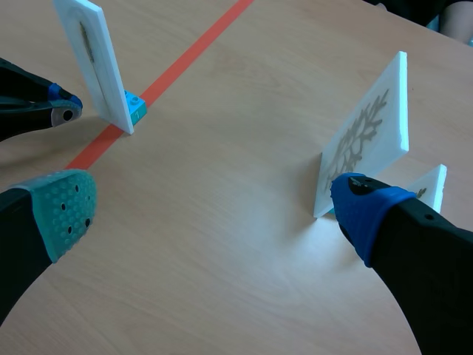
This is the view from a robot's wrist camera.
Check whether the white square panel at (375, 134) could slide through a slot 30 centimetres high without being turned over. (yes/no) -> Yes.
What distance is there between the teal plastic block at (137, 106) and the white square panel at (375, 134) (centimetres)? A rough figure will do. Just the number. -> 26
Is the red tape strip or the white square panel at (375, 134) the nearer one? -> white square panel
